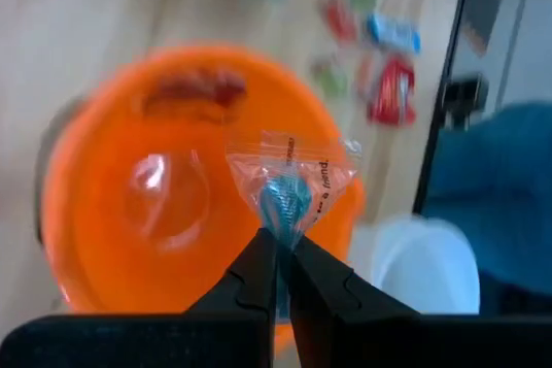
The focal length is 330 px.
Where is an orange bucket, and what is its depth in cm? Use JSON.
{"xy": [147, 233], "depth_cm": 27.3}
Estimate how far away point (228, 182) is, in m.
0.290
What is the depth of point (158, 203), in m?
0.277
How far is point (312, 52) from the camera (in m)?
0.360
